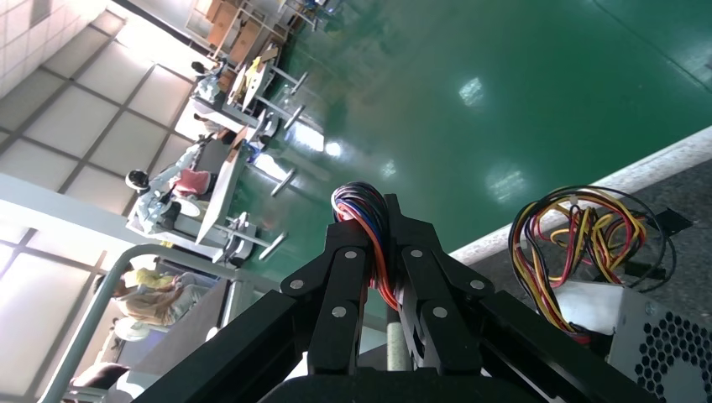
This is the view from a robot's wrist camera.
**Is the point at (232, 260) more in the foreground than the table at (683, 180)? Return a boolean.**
False

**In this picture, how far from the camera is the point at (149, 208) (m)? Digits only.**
3.93

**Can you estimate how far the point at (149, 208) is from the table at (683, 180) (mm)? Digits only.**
4396

